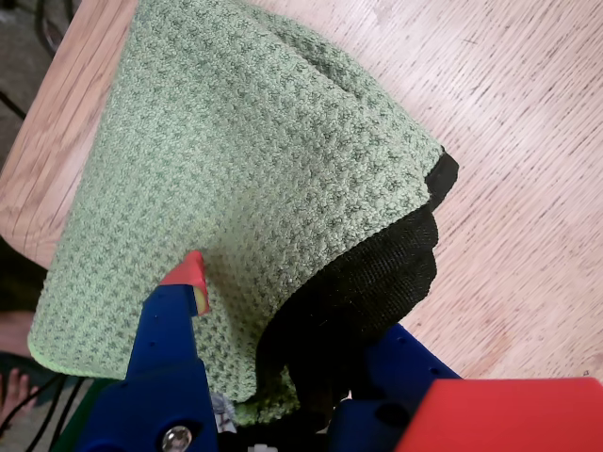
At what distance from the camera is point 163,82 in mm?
172

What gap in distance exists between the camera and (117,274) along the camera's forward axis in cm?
18.5

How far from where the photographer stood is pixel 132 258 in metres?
0.183

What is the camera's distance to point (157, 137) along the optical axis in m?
0.175

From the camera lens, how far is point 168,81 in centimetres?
17.1

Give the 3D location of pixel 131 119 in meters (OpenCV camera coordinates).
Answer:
(-0.055, -0.030, 0.176)

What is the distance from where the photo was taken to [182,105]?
0.172 m

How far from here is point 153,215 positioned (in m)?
0.178

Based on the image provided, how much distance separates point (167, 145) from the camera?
17.5 cm

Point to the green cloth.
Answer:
(244, 160)

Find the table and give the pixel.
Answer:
(527,142)
